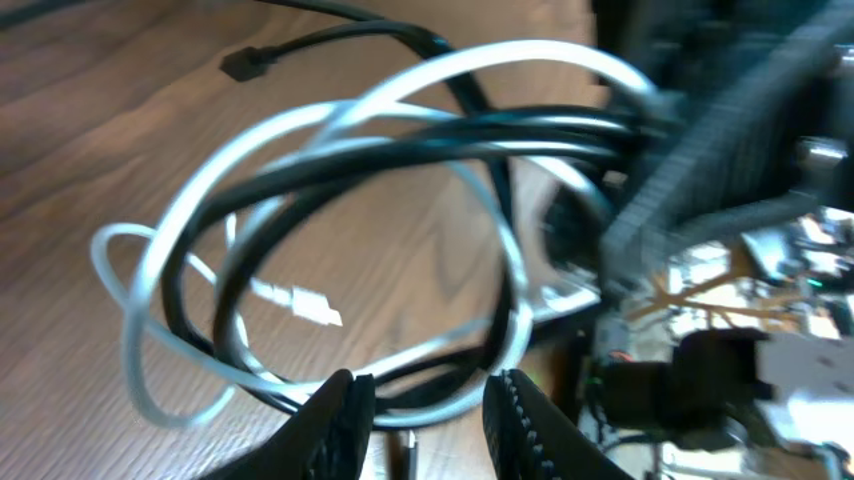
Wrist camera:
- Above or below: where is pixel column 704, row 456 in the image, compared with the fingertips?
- below
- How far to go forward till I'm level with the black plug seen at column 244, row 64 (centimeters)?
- 22.4 centimeters
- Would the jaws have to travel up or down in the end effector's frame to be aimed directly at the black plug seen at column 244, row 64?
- up
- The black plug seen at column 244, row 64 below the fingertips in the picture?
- no
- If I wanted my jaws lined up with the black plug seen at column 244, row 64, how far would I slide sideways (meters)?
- 0.117 meters left
